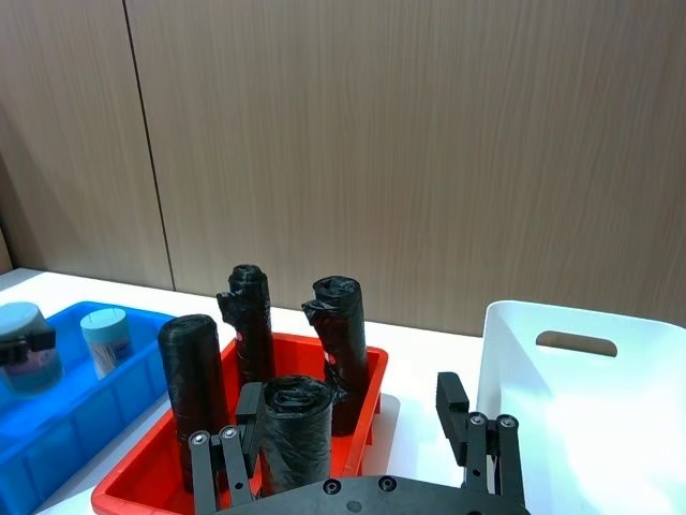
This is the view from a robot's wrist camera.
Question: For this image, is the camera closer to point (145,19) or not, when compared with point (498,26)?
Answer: Nope.

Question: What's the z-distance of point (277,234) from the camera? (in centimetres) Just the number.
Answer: 65.6

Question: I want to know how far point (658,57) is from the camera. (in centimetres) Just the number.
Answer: 43.8

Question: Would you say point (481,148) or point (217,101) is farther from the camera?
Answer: point (217,101)

